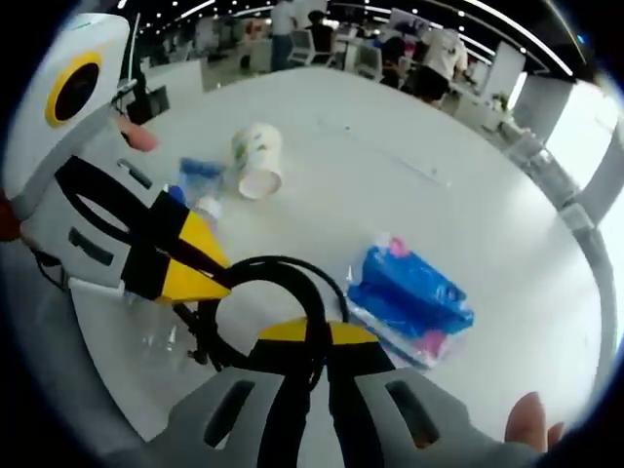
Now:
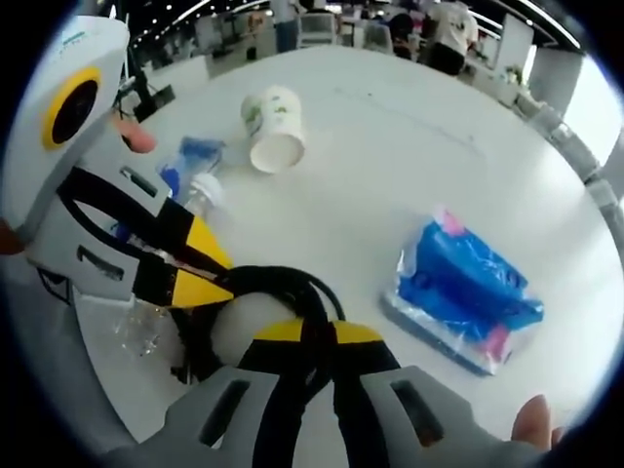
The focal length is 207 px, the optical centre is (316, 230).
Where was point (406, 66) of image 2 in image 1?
[387, 95]
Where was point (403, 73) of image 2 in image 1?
[383, 103]
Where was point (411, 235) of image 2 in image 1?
[361, 254]
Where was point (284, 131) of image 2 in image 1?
[265, 167]
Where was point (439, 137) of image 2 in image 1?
[402, 171]
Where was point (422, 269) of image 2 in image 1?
[367, 280]
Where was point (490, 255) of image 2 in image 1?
[430, 273]
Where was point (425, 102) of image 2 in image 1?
[397, 135]
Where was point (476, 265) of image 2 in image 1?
[412, 280]
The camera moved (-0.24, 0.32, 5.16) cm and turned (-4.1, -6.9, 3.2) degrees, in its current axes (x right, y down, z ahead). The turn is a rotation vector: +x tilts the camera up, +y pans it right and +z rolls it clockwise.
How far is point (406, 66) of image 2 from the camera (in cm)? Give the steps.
Same point in image 1: (387, 95)
Lens distortion: too large to triangulate
Depth by eye ≈ 50.0 cm
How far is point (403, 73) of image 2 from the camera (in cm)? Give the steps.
Same point in image 1: (383, 103)
Lens distortion: too large to triangulate
Depth by eye ≈ 43.8 cm
